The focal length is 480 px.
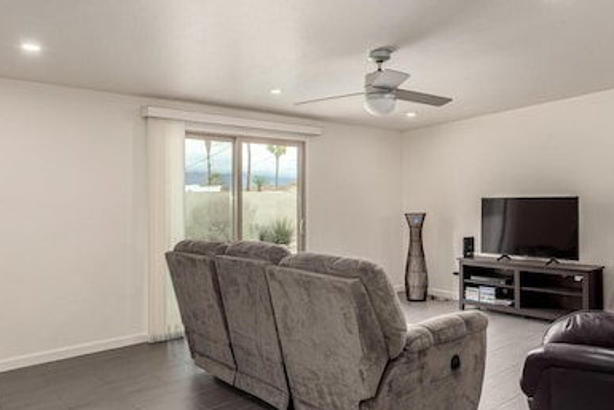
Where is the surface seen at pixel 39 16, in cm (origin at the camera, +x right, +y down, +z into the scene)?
(-158, -112, 298)

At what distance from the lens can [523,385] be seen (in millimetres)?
1643

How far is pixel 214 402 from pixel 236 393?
0.67 ft

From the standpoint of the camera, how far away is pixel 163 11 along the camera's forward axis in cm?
292

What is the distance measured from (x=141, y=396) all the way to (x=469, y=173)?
470 centimetres

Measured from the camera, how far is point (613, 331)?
1522 mm

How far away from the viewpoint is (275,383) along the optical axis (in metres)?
3.10

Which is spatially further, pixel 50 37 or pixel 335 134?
pixel 335 134

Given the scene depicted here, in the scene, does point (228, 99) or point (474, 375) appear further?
point (228, 99)

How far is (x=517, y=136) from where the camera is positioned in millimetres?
5734

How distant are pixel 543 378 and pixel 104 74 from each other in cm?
403

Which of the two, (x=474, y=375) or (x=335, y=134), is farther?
(x=335, y=134)

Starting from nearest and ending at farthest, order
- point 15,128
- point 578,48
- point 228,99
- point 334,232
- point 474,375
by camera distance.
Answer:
1. point 474,375
2. point 578,48
3. point 15,128
4. point 228,99
5. point 334,232

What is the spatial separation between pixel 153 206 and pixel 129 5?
252 centimetres

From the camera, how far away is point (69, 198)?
4.63 m

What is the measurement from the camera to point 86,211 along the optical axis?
4.72 metres

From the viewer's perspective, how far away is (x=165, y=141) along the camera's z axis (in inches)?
200

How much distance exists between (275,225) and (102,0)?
363 centimetres

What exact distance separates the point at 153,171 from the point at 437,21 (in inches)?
127

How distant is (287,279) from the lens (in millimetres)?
2730

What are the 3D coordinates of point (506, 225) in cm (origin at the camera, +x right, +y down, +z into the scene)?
(238, 25, 561)

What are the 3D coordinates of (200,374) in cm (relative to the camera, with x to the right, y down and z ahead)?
(-86, 137, 399)

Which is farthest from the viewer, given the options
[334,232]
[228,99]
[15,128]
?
[334,232]
